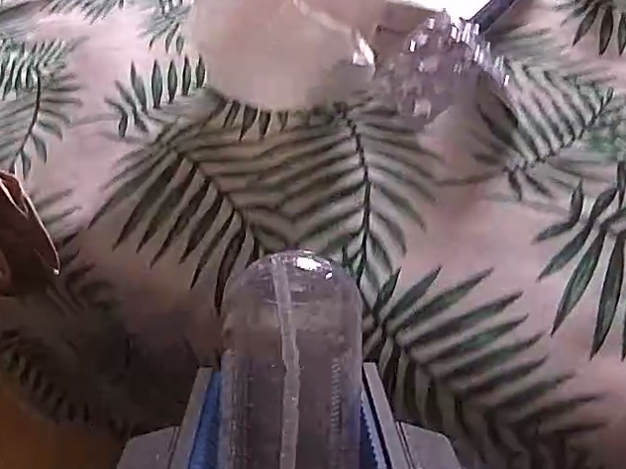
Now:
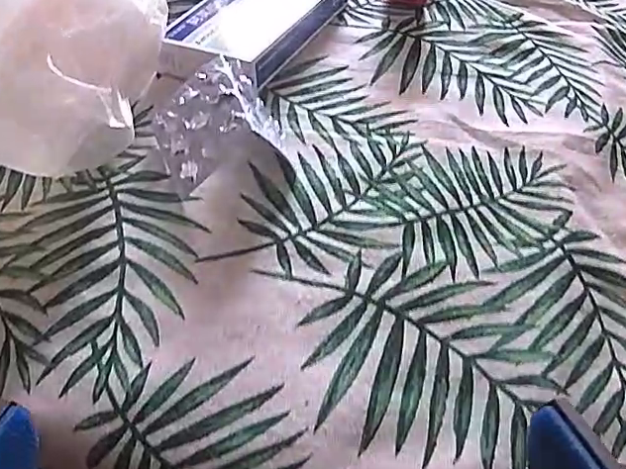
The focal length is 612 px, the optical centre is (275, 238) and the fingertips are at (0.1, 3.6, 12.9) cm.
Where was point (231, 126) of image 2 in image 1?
[464, 68]
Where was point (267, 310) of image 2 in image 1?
[503, 228]
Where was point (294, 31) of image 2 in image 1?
out of view
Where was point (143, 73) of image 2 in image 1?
[371, 23]
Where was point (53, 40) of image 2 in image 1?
out of view
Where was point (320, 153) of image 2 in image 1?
[537, 100]
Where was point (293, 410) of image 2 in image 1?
[532, 314]
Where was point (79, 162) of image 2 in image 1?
[317, 97]
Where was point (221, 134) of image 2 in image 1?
[455, 75]
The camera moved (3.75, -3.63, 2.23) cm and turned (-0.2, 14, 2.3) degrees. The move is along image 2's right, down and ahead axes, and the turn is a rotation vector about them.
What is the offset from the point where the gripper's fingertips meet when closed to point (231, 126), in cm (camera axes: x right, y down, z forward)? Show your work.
In image 1: (464, 68)
Lens distortion: too large to triangulate
Estimated depth ≈ 26.9 cm
Right of the camera = (x - centre x) · depth / focal length = (231 - 275) · 26.9 / 612 = -1.9 cm
Down from the camera = (y - centre y) · depth / focal length = (126 - 238) · 26.9 / 612 = -4.9 cm
From the fingertips = (right, down, depth) - fingertips = (-1.9, -4.9, 26.9) - (0.1, 3.6, 12.9) = (-2.0, -8.5, 14.0) cm
Between the fingers? no
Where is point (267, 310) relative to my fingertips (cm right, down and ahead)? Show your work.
In image 1: (503, 228)
Lens distortion: small
With the camera's turn undone = (503, 228) rotated by (0.2, -14, -2.3) degrees = (343, 221)
Disparity in y = 221 - 310 = -89 px
Pixels from centre = 221 - 238 = -17 px
Depth = (focal length · move down - pixels from centre · move ahead) / disparity = (612 · (-3.63) - (-17) · 2.23) / (-89) = (-2221.56 - (-37.91)) / (-89) = -2183.65 / (-89) = 24.5 cm
Right of the camera = (x - centre x) · depth / focal length = (267 - 275) · 24.5 / 612 = -0.3 cm
Down from the camera = (y - centre y) · depth / focal length = (310 - 238) · 24.5 / 612 = 2.9 cm
From the fingertips = (right, down, depth) - fingertips = (-0.3, 2.9, 24.5) - (0.1, 3.6, 12.9) = (-0.4, -0.7, 11.6) cm
Between the fingers? no
